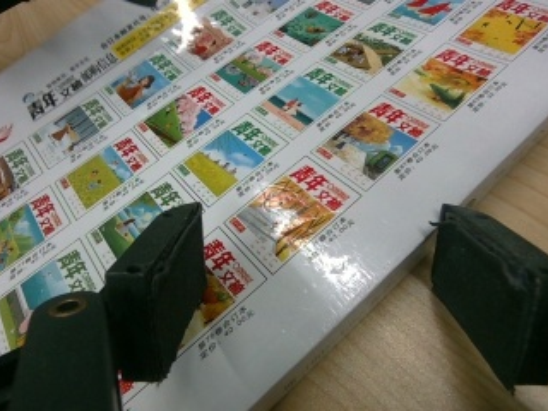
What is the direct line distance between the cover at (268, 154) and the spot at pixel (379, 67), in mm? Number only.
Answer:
55
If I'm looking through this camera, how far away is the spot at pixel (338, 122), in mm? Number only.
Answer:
129
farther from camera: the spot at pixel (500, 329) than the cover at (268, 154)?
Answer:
no
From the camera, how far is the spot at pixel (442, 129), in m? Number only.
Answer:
0.117
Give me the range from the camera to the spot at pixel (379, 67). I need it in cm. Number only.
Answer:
13.9
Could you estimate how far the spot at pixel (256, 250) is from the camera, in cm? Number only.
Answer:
11.0
